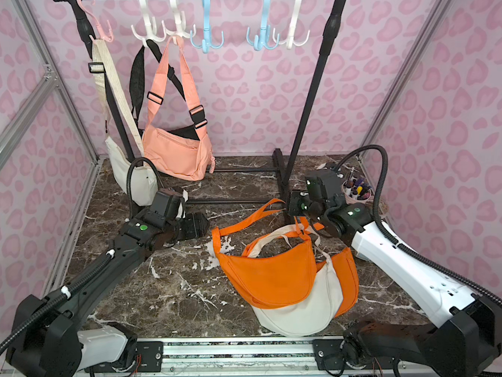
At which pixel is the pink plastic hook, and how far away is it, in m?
(109, 38), 0.658 m
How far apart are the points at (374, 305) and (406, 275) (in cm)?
46.1
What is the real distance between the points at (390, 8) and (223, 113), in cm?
61.1
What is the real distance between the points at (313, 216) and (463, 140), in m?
0.520
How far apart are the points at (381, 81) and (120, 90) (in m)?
0.902
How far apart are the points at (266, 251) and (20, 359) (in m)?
0.700
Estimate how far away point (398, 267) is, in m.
0.472
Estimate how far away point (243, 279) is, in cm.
80.5
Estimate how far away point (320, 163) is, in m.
1.204
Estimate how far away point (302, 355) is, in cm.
76.1
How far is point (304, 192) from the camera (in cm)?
72.1
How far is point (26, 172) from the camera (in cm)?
85.8
